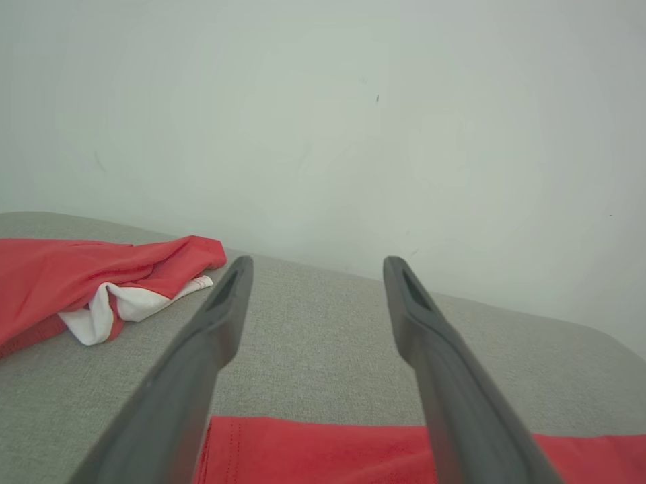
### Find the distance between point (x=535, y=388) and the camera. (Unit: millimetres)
Estimated at 361 mm.

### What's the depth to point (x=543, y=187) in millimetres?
It's about 614 mm away.

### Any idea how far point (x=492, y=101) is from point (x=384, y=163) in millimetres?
About 199 mm.

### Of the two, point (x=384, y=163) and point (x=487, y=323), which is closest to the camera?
Going with point (x=487, y=323).

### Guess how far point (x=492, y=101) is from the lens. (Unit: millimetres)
The camera is 531 mm from point (x=492, y=101).

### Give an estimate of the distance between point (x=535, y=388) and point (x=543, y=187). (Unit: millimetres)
406 mm

